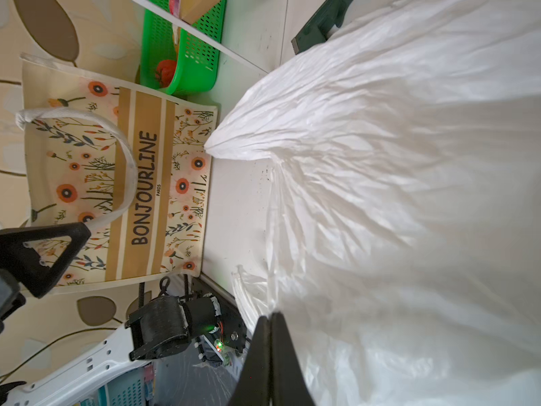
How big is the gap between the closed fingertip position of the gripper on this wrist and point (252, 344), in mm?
21

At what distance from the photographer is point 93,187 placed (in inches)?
15.85

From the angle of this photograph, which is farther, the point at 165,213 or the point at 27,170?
the point at 165,213

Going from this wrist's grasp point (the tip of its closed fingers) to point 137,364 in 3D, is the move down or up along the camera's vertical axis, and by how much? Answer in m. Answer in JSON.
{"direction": "down", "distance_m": 0.180}

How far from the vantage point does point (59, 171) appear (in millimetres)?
376

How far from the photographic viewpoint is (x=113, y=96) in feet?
1.334

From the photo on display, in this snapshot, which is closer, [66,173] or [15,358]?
[66,173]

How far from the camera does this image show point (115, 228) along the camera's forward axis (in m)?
0.424

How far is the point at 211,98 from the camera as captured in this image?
0.513 m

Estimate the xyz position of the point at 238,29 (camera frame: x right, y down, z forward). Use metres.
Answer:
(-0.063, -0.324, 0.445)

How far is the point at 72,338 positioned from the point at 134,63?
0.674 metres

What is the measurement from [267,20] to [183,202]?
1.193 ft

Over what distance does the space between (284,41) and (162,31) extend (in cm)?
41.8

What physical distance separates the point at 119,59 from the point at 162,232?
1.403 feet

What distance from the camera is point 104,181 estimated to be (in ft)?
1.345

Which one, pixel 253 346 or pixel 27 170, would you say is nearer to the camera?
pixel 253 346

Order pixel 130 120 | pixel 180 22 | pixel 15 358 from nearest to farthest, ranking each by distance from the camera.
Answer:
pixel 180 22 < pixel 130 120 < pixel 15 358

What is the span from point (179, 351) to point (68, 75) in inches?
18.24

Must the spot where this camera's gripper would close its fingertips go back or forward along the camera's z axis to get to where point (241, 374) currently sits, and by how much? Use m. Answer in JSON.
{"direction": "back", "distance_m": 0.031}

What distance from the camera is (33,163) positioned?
344 millimetres

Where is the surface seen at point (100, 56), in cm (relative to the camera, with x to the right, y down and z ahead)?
(-40.2, -32.5, 53.0)

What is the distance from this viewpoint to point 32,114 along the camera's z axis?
1.082ft

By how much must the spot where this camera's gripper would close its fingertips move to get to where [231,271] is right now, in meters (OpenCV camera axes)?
(-0.075, 0.077, 0.353)

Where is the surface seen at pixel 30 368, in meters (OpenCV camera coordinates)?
(-0.555, 0.358, 0.537)

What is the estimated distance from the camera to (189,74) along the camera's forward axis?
44.2 cm

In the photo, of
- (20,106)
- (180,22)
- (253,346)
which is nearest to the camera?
(253,346)

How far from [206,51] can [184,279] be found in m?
0.471
